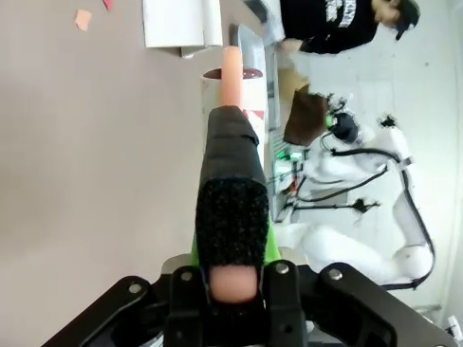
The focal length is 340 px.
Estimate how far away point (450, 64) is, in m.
3.250
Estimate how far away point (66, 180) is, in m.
0.317
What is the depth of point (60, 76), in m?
0.309
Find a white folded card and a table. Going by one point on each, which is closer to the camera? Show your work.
White folded card: pixel (177, 14), depth ≈ 47.0 cm
Table: pixel (1, 149), depth ≈ 24.3 cm
Depths: 24.3 < 47.0
Closer: table
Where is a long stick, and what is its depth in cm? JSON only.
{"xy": [231, 138], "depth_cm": 11.8}
